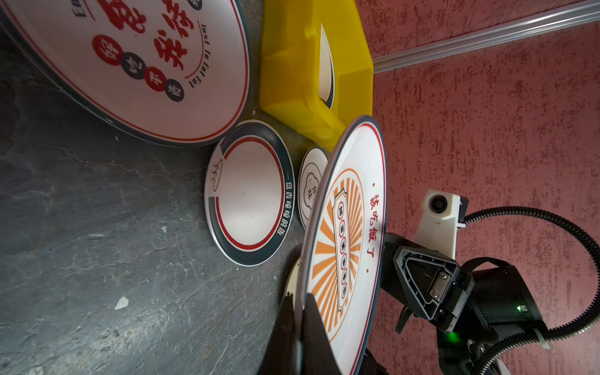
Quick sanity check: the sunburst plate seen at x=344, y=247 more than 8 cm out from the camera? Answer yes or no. Yes.
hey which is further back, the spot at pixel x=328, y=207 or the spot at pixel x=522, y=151 Probably the spot at pixel x=522, y=151.
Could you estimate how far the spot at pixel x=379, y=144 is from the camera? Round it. 18 cm.
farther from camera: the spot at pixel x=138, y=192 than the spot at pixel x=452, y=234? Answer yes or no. No.
